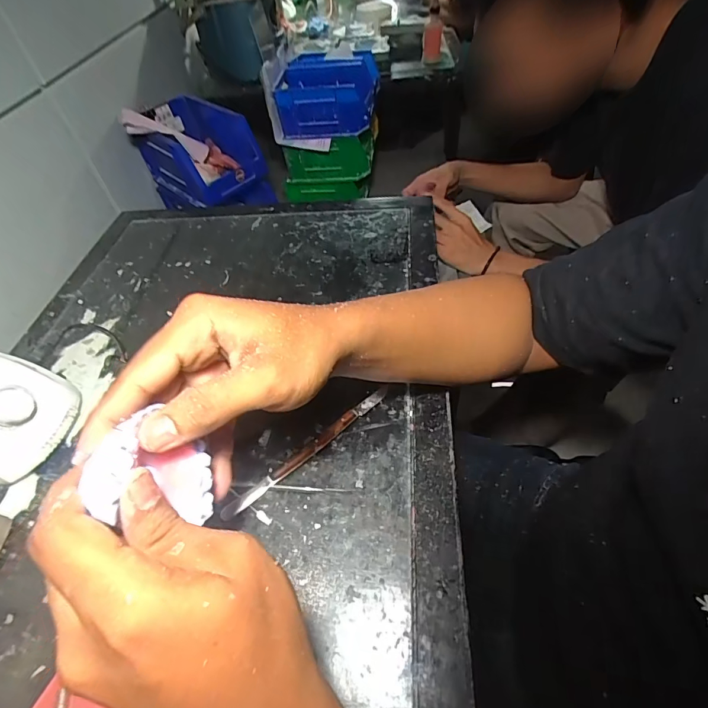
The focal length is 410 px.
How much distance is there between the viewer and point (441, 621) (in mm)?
269

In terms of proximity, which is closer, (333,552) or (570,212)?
(333,552)

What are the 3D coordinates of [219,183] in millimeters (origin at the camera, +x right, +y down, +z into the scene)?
(-224, -284, 683)

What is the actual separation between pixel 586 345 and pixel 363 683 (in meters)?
0.295

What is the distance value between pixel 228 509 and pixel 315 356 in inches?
6.65

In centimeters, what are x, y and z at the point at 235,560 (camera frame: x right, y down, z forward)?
(-5.0, 8.7, 17.2)

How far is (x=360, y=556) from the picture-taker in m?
0.297

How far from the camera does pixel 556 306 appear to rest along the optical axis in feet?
1.142

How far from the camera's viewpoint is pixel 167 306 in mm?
486

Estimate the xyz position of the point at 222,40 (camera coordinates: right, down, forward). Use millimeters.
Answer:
(-271, -648, 847)

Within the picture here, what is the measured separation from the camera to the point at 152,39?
88.5 centimetres

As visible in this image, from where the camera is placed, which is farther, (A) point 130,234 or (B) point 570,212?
(B) point 570,212

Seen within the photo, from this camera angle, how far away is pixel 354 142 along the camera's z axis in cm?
72.7

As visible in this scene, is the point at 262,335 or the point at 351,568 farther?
the point at 351,568

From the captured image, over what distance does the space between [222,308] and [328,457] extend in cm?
18.0

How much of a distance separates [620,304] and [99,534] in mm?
347

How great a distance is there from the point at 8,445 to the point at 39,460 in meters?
0.027

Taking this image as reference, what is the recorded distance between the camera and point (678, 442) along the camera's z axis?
0.262m

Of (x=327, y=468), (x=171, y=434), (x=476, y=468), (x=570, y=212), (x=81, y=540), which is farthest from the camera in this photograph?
(x=570, y=212)

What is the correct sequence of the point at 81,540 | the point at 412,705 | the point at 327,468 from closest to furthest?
the point at 81,540, the point at 412,705, the point at 327,468

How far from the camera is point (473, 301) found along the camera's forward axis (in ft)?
1.107

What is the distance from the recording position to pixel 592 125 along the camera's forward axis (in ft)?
2.178

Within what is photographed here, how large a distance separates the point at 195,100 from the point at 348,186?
0.309 meters
